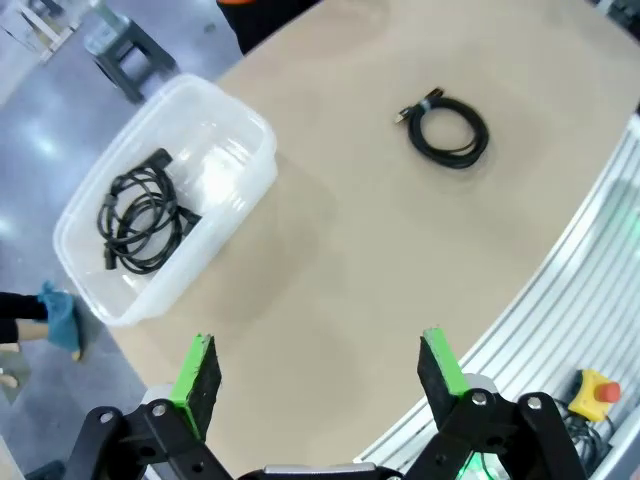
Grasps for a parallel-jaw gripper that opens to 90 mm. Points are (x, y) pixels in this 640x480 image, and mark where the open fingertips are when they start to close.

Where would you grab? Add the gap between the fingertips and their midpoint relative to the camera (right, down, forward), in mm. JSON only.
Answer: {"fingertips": [[392, 114], [427, 126]], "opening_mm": 57, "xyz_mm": [138, -192, 514]}

